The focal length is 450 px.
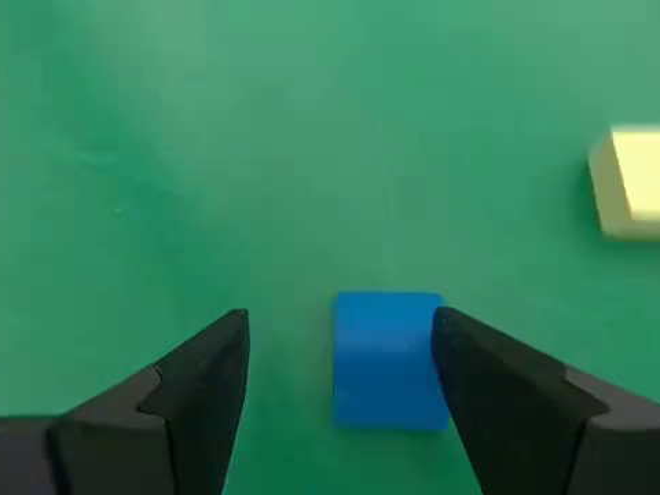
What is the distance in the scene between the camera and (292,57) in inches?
6.93

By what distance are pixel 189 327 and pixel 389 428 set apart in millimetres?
67

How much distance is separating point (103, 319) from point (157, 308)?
0.058 feet

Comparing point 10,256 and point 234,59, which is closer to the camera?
point 10,256

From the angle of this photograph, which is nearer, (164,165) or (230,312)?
(230,312)

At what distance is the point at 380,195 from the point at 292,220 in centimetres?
3.1

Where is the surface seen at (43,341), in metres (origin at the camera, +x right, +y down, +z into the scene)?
(-0.092, 0.030, 0.135)

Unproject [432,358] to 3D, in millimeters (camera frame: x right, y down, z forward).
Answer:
(26, 28, 115)

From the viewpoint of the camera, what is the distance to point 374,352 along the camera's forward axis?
116 millimetres

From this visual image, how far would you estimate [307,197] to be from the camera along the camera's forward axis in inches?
6.03

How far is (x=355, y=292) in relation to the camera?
130 millimetres

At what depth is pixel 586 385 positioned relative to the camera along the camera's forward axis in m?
0.069

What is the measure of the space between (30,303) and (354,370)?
10.9 cm

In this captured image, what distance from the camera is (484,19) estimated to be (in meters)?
0.181

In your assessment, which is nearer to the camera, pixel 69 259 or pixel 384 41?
pixel 69 259

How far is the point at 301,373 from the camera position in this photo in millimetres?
132

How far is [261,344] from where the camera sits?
135mm
